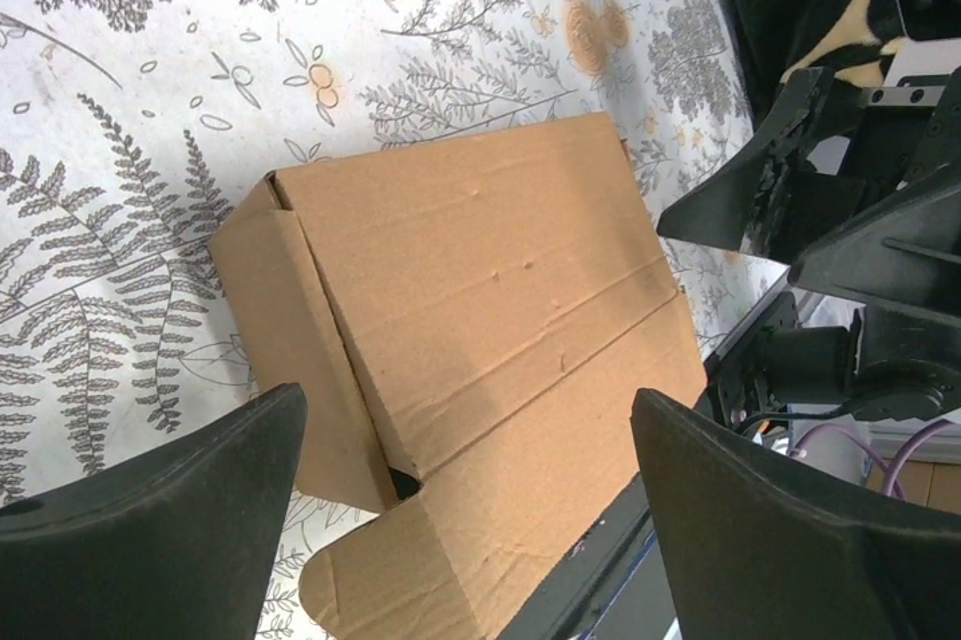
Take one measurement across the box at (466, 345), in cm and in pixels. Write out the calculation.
Actual size ≈ 14.2 cm
Opposite edges: (415, 146), (530, 594)
Size in the image = √((530 − 415)² + (594 − 146)²) = 463 px
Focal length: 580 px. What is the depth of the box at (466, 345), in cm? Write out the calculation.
Depth = focal length × actual size ÷ size in the image = 580 × 14.2 ÷ 463 = 17.8 cm
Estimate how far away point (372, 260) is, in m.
0.164
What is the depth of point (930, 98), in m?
0.257
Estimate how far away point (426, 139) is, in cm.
25.2
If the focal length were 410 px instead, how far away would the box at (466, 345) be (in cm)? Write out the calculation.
Depth = focal length × actual size ÷ size in the image = 410 × 14.2 ÷ 463 = 12.6 cm
